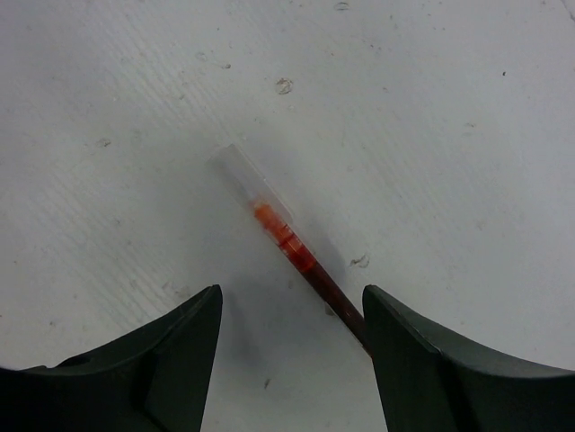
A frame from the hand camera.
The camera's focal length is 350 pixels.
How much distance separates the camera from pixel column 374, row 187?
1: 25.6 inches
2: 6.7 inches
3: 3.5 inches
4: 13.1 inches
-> 2
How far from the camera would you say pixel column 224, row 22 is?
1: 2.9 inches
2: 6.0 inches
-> 2
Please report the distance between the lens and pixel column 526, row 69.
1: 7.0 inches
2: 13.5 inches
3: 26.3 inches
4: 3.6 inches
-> 1
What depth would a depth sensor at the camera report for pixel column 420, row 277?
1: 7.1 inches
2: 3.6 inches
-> 1
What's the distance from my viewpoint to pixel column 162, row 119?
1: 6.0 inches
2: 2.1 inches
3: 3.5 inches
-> 1
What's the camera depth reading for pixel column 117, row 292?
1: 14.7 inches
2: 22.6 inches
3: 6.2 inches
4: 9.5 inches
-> 3
